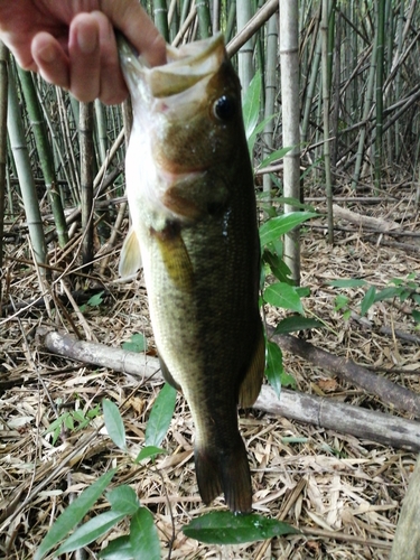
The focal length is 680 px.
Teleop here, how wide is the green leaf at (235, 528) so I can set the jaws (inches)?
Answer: Maybe 1.1 inches.
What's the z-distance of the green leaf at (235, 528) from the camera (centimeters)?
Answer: Roughly 60.0 centimeters.
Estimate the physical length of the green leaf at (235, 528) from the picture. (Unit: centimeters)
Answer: Roughly 10.0 centimeters at its longest.
